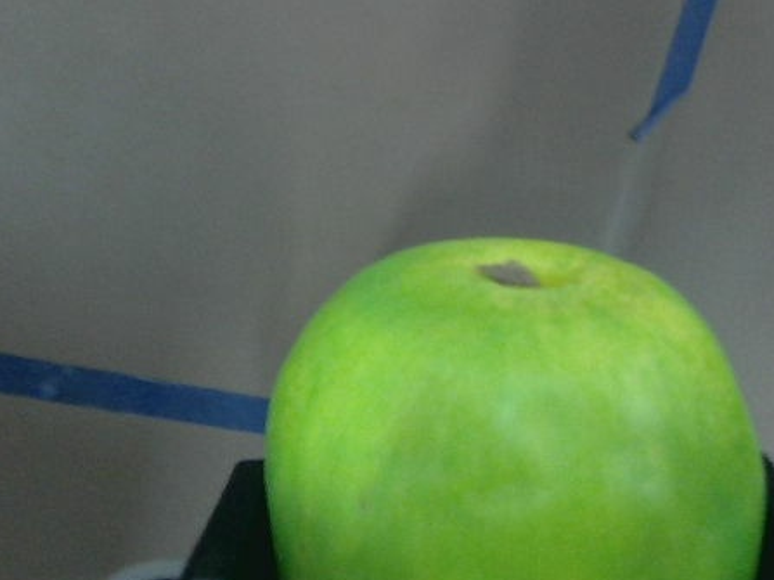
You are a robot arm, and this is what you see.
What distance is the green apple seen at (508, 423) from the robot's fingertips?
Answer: 3.8 cm.
